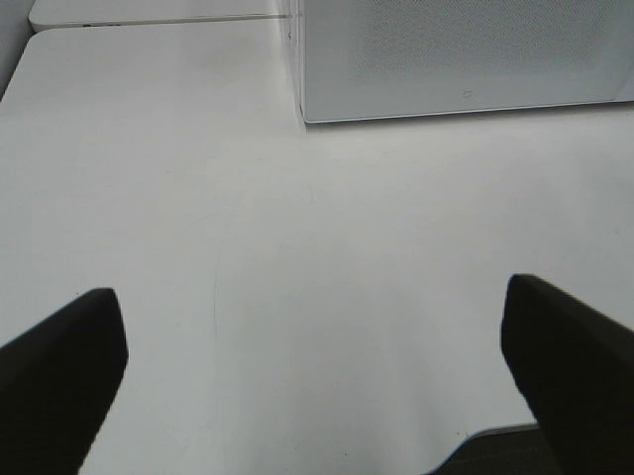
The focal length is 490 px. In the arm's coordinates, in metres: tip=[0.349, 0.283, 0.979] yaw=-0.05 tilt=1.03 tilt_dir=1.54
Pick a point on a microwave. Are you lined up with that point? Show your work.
Microwave: at (457, 49)
Going straight down, the gripper lands: below the image
Gap right in the image ≈ 0.141 m
Gap up in the image ≈ 0.383 m
Image right, in the arm's axes = (cos(yaw), sin(yaw)) = (cos(-0.05), sin(-0.05)) = (0.999, -0.050)
Image up, in the arm's axes = (-sin(yaw), cos(yaw)) = (0.050, 0.999)
Move = gap right · image right + gap up · image up = 0.141 · (0.999, -0.050) + 0.383 · (0.050, 0.999) = (0.160, 0.376) m
Goal = tip + move = (0.349, 0.283) + (0.160, 0.376) = (0.509, 0.659) m
Distance to move = √(0.160² + 0.376²) = 0.409 m
Lined up (within 0.02 m)? 0.409 ≥ 0.02, so no
